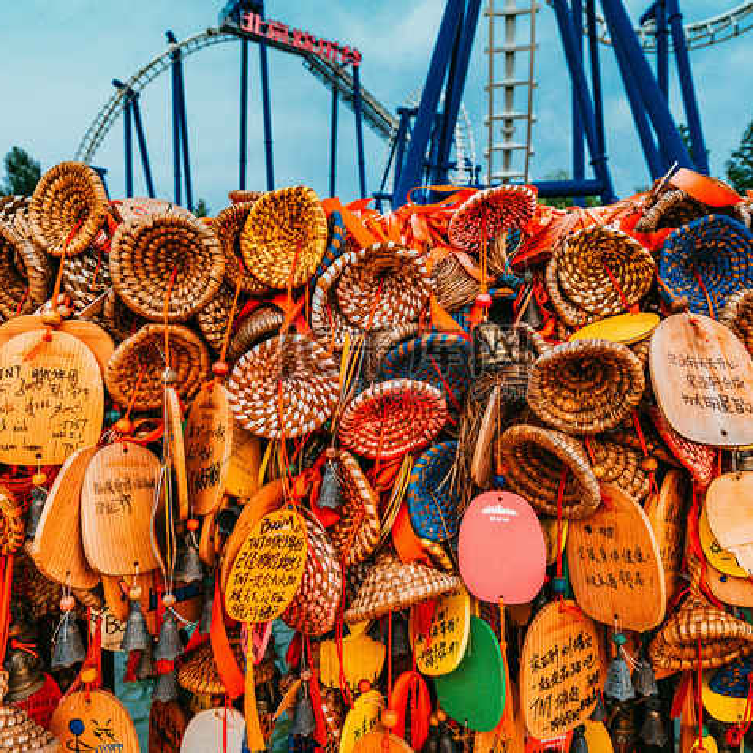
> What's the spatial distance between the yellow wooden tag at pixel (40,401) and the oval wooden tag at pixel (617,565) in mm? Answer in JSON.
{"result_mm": 397}
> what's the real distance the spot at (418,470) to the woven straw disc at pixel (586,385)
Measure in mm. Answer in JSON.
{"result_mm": 129}
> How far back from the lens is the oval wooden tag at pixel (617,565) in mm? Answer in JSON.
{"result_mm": 427}
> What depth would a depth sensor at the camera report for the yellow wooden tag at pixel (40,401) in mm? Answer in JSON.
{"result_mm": 420}
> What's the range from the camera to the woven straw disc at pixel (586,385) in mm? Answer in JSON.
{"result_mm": 435}
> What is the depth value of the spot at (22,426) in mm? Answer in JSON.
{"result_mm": 416}
